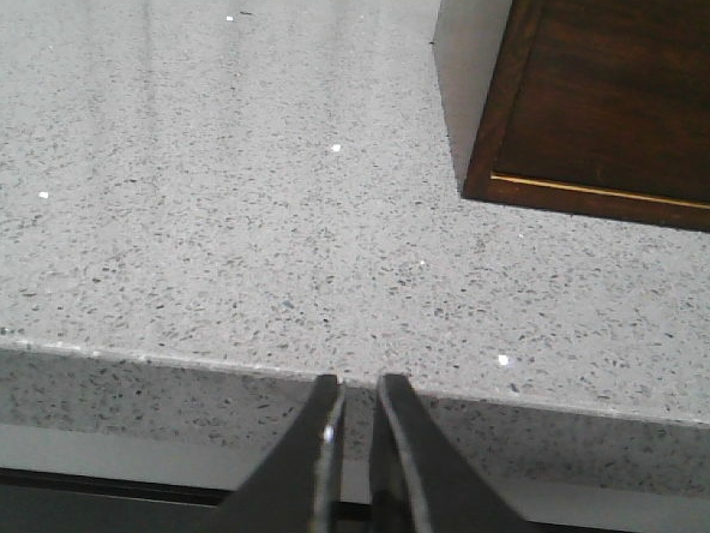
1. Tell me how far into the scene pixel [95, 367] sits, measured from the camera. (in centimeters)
It's about 18.7 cm away.
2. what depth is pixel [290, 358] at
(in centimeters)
19.3 cm.
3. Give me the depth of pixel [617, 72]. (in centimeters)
I'd estimate 24.3 cm.
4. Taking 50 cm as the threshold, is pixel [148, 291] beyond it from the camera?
no
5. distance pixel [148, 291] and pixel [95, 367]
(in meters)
roughly 0.033 m
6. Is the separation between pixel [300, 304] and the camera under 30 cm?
yes
